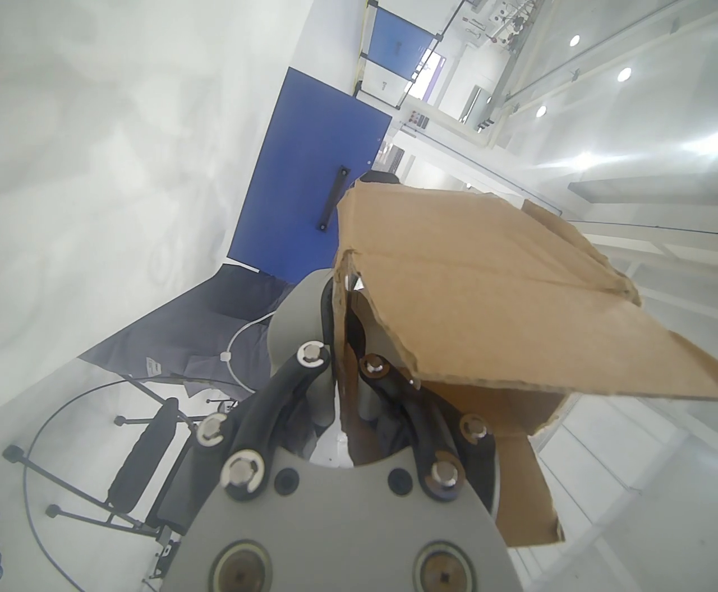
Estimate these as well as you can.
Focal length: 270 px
- How far off is pixel (258, 193) from whoever took this picture in m? Leave out the unit.
= 0.55
- For this image, determine the depth of pixel (72, 433). (Unit: m) Leave out the unit.
= 1.21
- need distance pixel (109, 547) to pixel (72, 433)
(Unit: m) Leave out the unit.
= 1.45
